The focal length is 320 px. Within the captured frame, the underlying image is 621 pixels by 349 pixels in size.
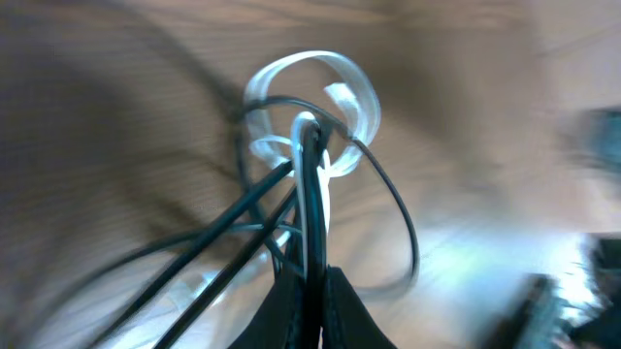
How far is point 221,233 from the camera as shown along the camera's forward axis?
20.2 cm

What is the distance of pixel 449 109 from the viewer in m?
0.397

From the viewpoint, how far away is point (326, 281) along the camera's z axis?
8.7 cm

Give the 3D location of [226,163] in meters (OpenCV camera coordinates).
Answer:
(-0.058, -0.008, 0.213)

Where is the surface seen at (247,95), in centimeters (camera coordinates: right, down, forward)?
(-4.8, -5.9, 23.1)

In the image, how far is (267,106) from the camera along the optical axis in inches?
9.42

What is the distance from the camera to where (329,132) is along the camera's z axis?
272 mm

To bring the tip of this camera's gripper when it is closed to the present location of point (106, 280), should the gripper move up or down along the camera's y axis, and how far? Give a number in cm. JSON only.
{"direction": "down", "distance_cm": 2.1}

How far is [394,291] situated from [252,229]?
0.492 ft

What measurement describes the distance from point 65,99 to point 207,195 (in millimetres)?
91

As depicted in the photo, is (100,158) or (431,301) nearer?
(100,158)

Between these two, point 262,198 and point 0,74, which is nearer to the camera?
point 0,74

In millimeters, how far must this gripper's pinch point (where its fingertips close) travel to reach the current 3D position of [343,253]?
167

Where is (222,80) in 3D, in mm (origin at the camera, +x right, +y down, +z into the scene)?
(-63, -67, 221)

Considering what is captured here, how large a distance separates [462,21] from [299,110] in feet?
1.169

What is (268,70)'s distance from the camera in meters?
0.246

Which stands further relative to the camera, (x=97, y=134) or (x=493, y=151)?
(x=493, y=151)

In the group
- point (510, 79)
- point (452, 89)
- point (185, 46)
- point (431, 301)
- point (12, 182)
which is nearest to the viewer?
point (12, 182)

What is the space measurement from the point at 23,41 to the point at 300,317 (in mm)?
198

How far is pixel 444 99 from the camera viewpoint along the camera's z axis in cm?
39.2

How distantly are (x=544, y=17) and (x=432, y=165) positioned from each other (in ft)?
1.845

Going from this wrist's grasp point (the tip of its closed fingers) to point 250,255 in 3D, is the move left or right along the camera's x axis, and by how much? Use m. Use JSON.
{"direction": "left", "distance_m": 0.041}

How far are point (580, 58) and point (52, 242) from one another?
0.864 m

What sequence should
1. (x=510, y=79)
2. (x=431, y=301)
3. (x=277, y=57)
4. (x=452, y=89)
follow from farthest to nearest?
(x=510, y=79)
(x=452, y=89)
(x=431, y=301)
(x=277, y=57)

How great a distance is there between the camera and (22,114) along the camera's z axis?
0.509ft

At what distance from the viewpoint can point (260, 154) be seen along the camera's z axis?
0.229 m

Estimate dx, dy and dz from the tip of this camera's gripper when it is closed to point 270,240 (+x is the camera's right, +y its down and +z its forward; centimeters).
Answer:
(-2.8, 1.1, 11.9)
